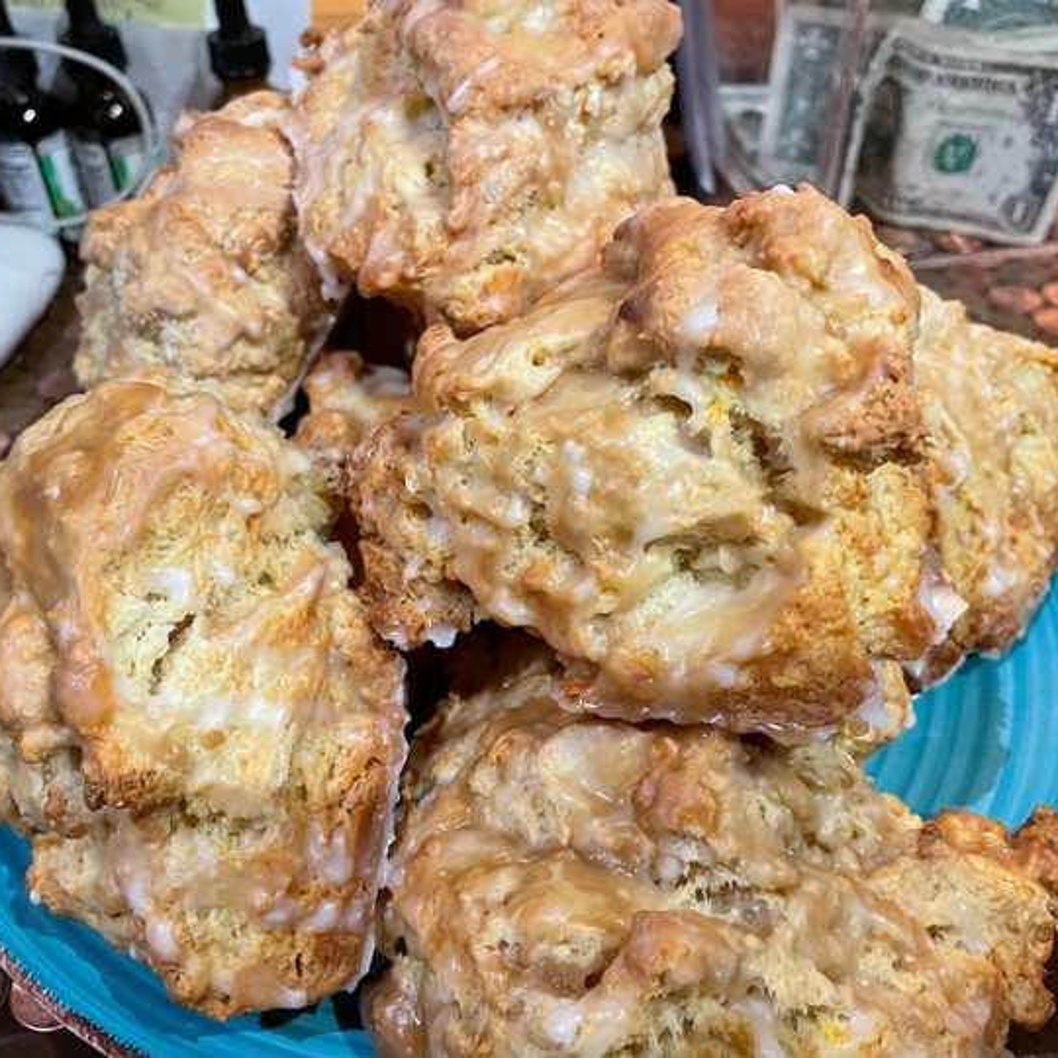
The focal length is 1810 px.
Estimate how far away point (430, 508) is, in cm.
32.6
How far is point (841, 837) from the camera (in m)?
0.321
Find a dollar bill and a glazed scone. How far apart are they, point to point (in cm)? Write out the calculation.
Dollar bill: pixel (968, 136), depth ≈ 57.1 cm
Glazed scone: pixel (692, 900), depth ≈ 30.3 cm
Gap in the image plane ≈ 22.2 cm
Depth gap = 57.1 − 30.3 = 26.8 cm
Distance = √(gap in the image plane² + depth gap²) = √(22.2² + 26.8²) = 34.8 cm
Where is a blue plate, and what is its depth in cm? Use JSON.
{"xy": [908, 769], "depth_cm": 37.2}
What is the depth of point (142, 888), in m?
0.319
